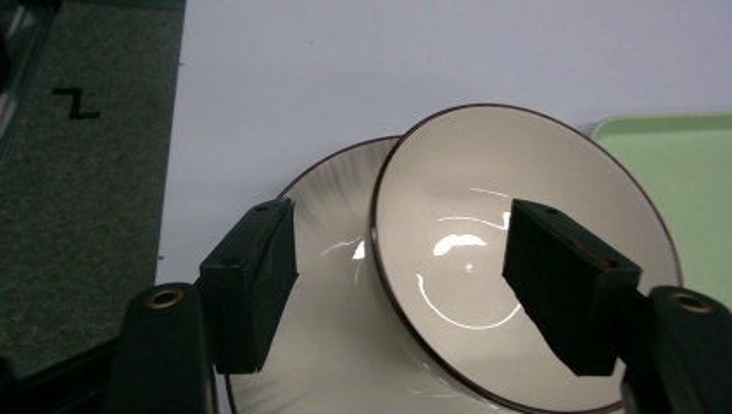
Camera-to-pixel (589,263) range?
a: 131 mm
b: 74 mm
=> b: 74 mm
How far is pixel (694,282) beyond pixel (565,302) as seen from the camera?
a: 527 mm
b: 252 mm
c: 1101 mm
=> b: 252 mm
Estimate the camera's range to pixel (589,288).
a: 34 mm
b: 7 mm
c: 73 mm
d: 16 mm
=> c: 73 mm
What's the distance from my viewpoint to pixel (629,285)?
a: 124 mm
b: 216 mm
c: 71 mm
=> c: 71 mm
